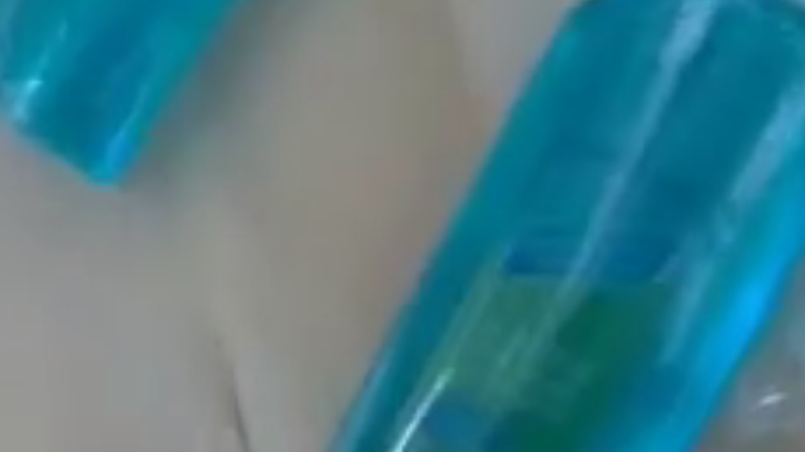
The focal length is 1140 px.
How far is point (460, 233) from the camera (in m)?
0.13
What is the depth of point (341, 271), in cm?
14.8
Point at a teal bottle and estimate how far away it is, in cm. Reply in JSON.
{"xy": [659, 180], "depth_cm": 11.7}
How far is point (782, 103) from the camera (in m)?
0.12
